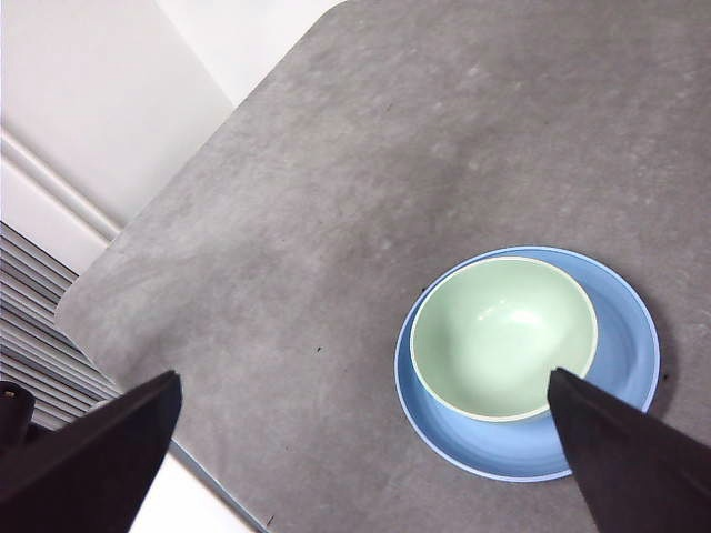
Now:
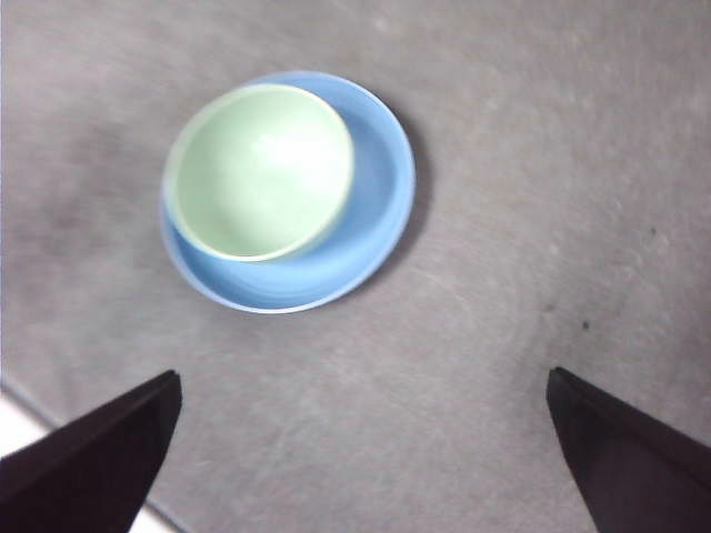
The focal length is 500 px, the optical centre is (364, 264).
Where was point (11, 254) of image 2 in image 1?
[193, 345]
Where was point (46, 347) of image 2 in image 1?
[210, 412]
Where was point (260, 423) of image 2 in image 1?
[373, 470]
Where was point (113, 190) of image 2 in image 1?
[269, 295]
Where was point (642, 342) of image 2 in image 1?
out of view
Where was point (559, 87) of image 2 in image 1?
[620, 189]
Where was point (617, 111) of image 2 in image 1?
[674, 201]
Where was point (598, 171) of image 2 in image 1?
[662, 249]
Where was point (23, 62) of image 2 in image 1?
[214, 215]
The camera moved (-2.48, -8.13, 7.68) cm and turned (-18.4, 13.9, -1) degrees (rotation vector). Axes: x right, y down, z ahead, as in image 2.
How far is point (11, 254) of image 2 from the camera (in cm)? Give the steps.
Same point in image 1: (193, 345)
Lens distortion: small
Corrected for the turn = (193, 345) rotated by (18.4, -13.9, 1) degrees = (41, 178)
Disparity in y = 178 − 254 = -76 px
Pixels from centre = 178 − 264 = -86 px
Depth = (focal length × move down − pixels from centre × move ahead) ÷ disparity = (500 × (-8.13) − (-86) × 7.68) ÷ (-76) = (-4065 − (-660.48)) ÷ (-76) = -3404.52 ÷ (-76) = 44.8 cm
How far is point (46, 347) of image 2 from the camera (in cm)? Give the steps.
Same point in image 1: (210, 412)
Lens distortion: small
Corrected for the turn = (210, 412) rotated by (18.4, -13.9, 1) degrees = (72, 250)
Disparity in y = 250 − 347 = -97 px
Pixels from centre = 250 − 264 = -14 px
Depth = (focal length × move down − pixels from centre × move ahead) ÷ disparity = (500 × (-8.13) − (-14) × 7.68) ÷ (-97) = (-4065 − (-107.52)) ÷ (-97) = -3957.48 ÷ (-97) = 40.8 cm
